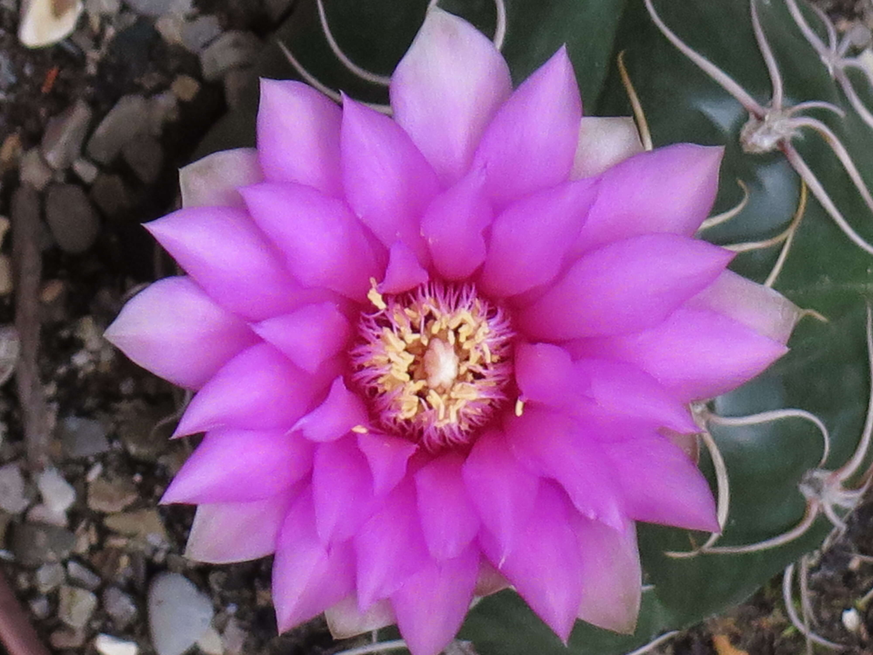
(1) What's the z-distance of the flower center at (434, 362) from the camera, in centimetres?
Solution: 12
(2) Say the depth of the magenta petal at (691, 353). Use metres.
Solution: 0.11
